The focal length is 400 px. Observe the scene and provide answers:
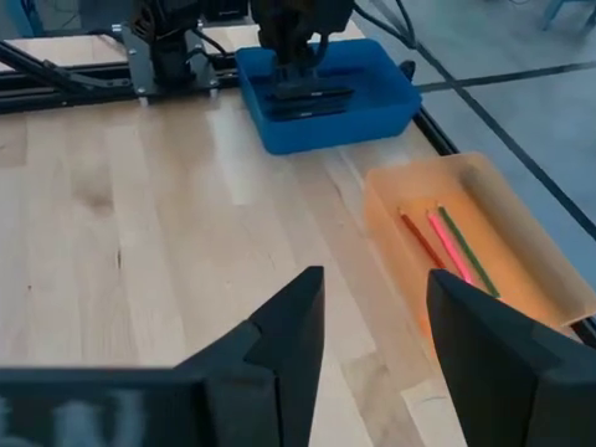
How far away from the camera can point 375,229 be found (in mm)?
517

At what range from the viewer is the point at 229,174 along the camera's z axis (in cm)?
56.6

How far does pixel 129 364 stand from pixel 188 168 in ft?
0.877

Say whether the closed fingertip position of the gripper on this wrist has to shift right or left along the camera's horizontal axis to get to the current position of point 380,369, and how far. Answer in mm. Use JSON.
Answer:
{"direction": "right", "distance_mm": 68}

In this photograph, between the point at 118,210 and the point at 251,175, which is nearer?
the point at 118,210

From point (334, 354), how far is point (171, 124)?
409mm

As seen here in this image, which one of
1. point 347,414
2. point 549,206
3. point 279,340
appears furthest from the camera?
point 549,206

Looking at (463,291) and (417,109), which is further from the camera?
(417,109)

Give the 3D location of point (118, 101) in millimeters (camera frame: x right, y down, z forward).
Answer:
(-272, -186, 634)

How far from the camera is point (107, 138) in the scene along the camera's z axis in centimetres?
58.6

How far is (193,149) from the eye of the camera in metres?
0.589

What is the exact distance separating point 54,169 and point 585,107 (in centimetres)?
286.5

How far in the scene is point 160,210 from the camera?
520 millimetres

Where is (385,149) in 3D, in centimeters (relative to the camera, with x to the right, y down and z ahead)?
(13.9, -11.7, 62.9)

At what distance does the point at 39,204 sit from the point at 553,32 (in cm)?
361.7

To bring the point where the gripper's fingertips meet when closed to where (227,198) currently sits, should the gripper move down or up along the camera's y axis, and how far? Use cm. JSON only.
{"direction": "up", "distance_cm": 5.1}

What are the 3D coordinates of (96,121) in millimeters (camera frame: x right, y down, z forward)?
(-290, -148, 604)

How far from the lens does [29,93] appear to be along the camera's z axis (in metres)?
0.597

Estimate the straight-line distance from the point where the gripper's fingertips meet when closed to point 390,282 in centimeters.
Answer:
39.3

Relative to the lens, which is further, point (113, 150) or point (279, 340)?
point (113, 150)

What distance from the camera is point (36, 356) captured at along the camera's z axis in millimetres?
405

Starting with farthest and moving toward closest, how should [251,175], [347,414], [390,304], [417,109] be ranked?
1. [417,109]
2. [251,175]
3. [390,304]
4. [347,414]

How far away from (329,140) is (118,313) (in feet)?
1.187

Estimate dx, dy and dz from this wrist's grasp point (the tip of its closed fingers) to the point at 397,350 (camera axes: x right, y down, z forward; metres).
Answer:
(0.090, 0.122, 0.328)

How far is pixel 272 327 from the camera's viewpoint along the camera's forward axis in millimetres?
74

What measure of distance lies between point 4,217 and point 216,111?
311 mm

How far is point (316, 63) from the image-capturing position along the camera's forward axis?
1.643 ft
